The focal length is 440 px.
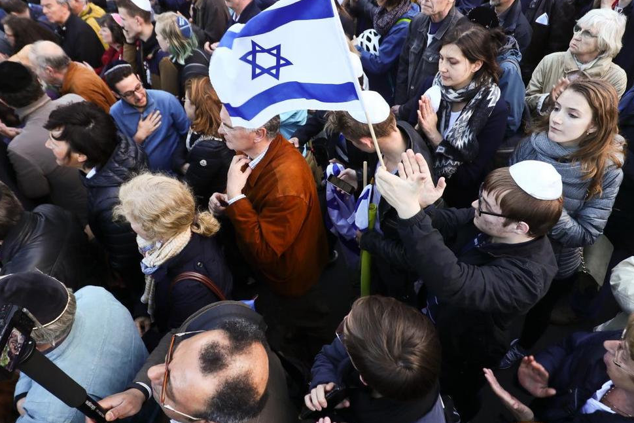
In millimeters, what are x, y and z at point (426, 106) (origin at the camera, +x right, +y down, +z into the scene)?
(805, -775, 3210)

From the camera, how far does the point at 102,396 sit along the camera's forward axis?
6.59ft

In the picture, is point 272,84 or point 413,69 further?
point 413,69

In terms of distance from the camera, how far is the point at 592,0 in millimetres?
5197

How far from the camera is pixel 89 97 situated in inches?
162

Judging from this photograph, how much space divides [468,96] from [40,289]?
2.74 meters

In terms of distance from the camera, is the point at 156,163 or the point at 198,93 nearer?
the point at 198,93

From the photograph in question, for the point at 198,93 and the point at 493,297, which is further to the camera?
the point at 198,93

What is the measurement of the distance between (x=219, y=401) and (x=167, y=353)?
0.46m

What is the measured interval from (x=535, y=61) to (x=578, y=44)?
5.96 ft

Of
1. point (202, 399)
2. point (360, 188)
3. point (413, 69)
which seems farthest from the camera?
point (413, 69)

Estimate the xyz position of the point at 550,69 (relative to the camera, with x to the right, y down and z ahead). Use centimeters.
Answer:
(200, -121, 370)

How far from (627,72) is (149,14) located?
5.07m

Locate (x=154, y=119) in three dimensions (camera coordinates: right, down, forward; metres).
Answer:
(-1.36, -0.78, 3.70)

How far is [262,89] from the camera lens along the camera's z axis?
7.27 ft

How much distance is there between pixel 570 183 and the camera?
2.64 meters

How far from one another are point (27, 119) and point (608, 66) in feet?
15.3

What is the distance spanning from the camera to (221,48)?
234cm

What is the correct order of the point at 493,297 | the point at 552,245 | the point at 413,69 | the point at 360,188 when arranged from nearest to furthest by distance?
the point at 493,297 → the point at 552,245 → the point at 360,188 → the point at 413,69

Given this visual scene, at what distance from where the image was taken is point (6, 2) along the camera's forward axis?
5.94 m

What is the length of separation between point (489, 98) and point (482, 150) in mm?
375

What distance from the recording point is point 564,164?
262 cm

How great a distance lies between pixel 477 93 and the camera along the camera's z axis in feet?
9.88
